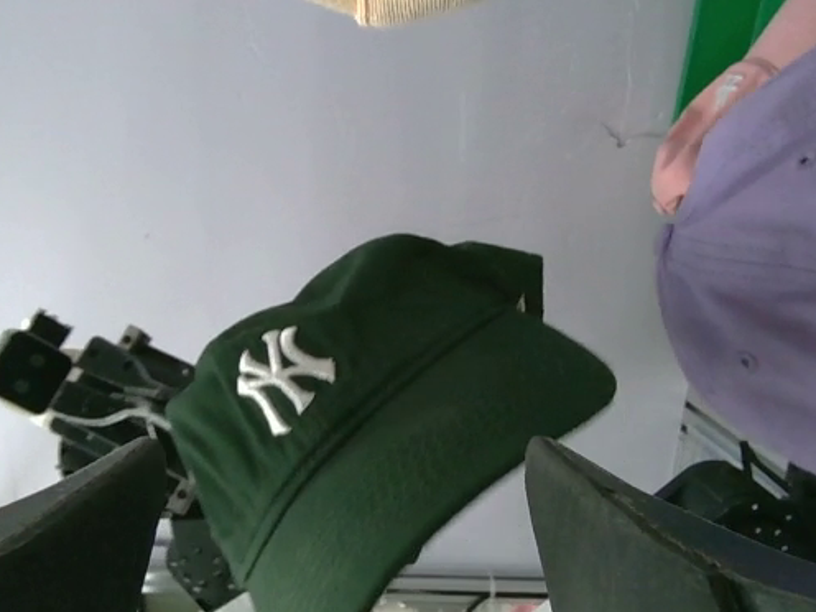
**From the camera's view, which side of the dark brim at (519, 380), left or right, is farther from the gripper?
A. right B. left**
A. right

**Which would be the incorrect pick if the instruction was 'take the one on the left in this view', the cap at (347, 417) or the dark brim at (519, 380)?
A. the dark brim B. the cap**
A. the dark brim

